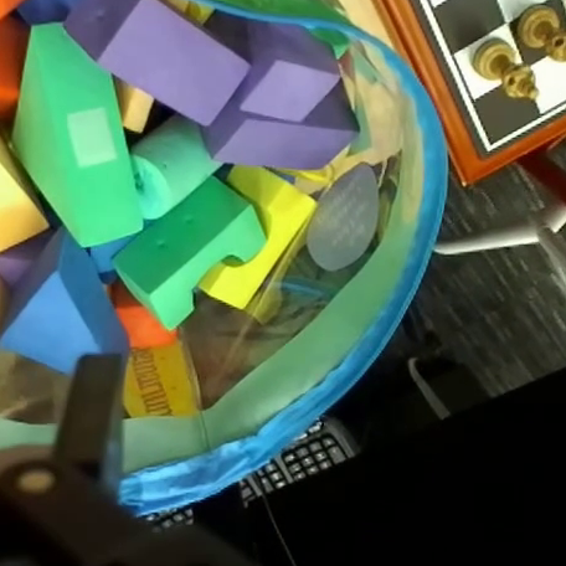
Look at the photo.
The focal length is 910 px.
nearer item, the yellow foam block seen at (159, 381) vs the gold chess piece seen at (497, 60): The yellow foam block.
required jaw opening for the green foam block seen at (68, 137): 55 mm.
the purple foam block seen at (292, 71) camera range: 417 mm.
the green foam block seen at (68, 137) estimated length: 102 mm.
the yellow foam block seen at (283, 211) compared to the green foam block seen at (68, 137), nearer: The green foam block.
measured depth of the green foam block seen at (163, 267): 473 mm.
